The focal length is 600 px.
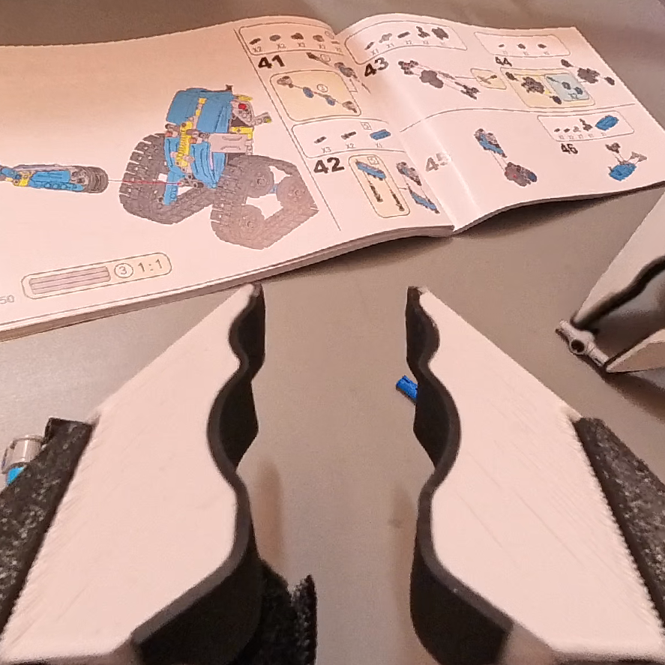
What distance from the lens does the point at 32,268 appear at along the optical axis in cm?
20.1

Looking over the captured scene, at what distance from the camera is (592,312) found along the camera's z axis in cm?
24.5

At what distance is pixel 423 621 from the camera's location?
0.076 m

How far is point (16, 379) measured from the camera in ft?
0.601

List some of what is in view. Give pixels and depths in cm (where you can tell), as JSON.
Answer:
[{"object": "open instruction booklet", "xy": [249, 163], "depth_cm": 24.4}, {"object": "blue pin", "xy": [405, 385]}]

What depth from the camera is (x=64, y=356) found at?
191mm

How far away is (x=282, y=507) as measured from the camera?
0.184m

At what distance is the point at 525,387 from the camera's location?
0.100 metres

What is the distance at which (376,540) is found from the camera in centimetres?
18.7
